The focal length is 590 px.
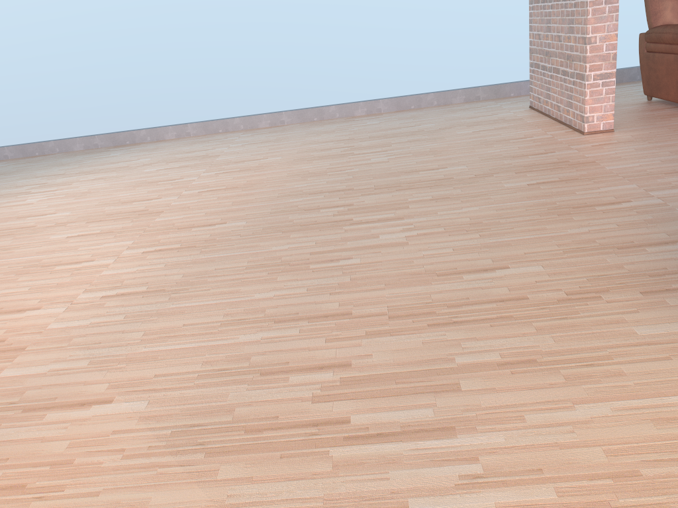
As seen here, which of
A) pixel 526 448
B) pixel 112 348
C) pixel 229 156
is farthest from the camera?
pixel 229 156

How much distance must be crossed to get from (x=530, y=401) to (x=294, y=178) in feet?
9.24

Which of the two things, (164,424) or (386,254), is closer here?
(164,424)

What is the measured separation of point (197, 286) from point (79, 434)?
95cm

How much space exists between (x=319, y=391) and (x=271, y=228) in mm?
1549

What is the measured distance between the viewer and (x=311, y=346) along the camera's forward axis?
188 cm

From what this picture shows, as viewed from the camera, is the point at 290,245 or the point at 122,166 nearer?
the point at 290,245

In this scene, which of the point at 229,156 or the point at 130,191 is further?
the point at 229,156

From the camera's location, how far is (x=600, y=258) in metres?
2.22

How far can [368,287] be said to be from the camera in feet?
7.37

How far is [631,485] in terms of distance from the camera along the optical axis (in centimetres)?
120

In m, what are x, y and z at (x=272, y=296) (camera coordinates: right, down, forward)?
(-0.26, 0.16, 2.29)

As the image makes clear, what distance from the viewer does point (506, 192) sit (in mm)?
3145

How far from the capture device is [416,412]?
151 centimetres

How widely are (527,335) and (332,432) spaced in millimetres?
693

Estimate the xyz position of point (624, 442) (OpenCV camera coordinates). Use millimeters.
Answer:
(640, 424, 1315)

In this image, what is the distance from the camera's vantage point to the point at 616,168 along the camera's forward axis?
3296 mm

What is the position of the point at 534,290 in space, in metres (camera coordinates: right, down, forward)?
(0.68, 0.13, 2.05)

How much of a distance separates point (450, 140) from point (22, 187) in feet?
11.7

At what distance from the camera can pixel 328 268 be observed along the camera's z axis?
2.48m

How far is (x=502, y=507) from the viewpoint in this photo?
1191mm

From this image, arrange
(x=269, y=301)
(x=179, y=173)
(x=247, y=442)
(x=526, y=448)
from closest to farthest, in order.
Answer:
(x=526, y=448), (x=247, y=442), (x=269, y=301), (x=179, y=173)

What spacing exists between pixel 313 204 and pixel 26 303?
157cm
